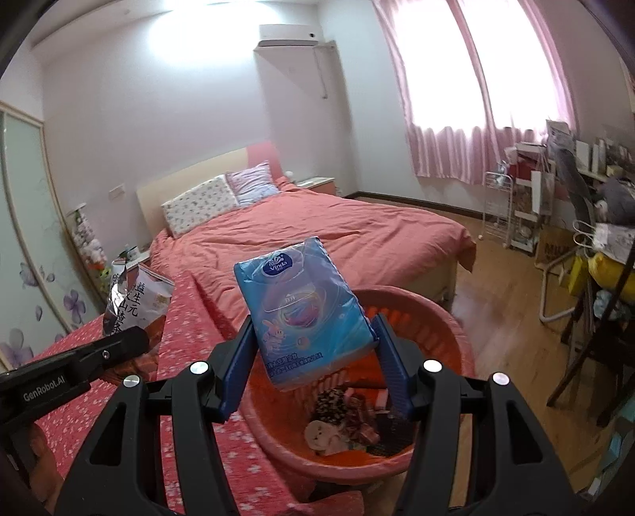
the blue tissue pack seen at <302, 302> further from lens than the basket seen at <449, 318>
No.
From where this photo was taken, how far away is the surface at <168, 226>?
188.6 cm.
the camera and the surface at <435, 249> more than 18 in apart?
Yes.
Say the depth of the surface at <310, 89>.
240.7 cm.
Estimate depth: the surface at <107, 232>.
165.1 cm.
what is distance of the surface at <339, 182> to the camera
301.0 cm.
